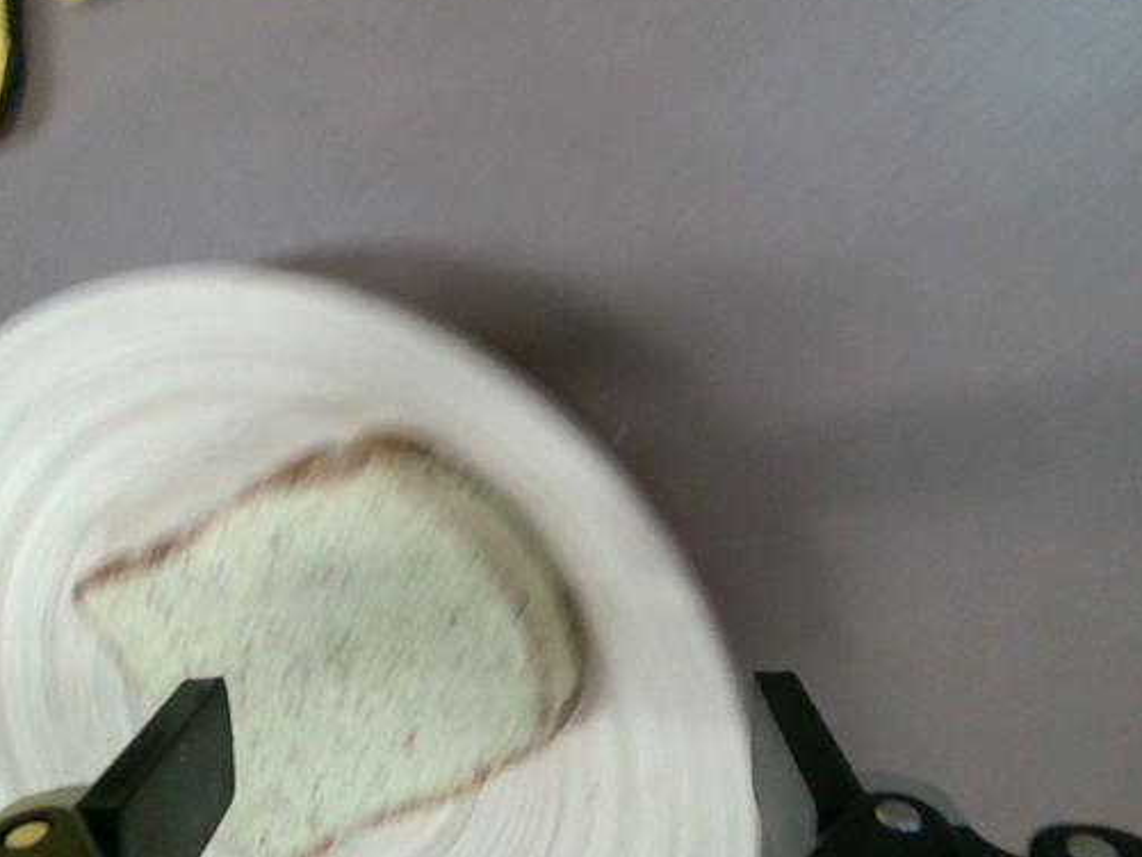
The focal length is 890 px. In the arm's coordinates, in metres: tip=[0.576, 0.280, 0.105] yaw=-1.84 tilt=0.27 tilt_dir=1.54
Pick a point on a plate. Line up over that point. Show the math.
Plate: pixel (42, 502)
Spot straight below the gripper: (576, 552)
Error right in the image ≈ -0.178 m
Error up in the image ≈ -0.004 m
Image right, in the arm's axes = (cos(yaw), sin(yaw)) = (cos(-1.84), sin(-1.84)) = (-0.266, -0.964)
Image up, in the arm's axes = (-sin(yaw), cos(yaw)) = (0.964, -0.266)
Move = error right × image right + error up × image up = -0.178 × (-0.266, -0.964) + (-0.004) × (0.964, -0.266) = (0.043, 0.173) m
Goal = tip + move = (0.576, 0.280) + (0.043, 0.173) = (0.619, 0.453) m
Length of the move = √(0.043² + 0.173²) = 0.178 m
Lined up already (within 0.02 m)? 0.178 ≥ 0.02, so no
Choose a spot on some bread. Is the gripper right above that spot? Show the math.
Bread: pixel (352, 621)
Spot straight below the gripper: (576, 552)
Error right in the image ≈ -0.063 m
Error up in the image ≈ -0.026 m
Image right, in the arm's axes = (cos(yaw), sin(yaw)) = (cos(-1.84), sin(-1.84)) = (-0.266, -0.964)
Image up, in the arm's axes = (-sin(yaw), cos(yaw)) = (0.964, -0.266)
Move = error right × image right + error up × image up = -0.063 × (-0.266, -0.964) + (-0.026) × (0.964, -0.266) = (-0.008, 0.068) m
Goal = tip + move = (0.576, 0.280) + (-0.008, 0.068) = (0.568, 0.348) m
Length of the move = √((-0.008)² + 0.068²) = 0.068 m
Lined up (within 0.02 m)? 0.068 ≥ 0.02, so no
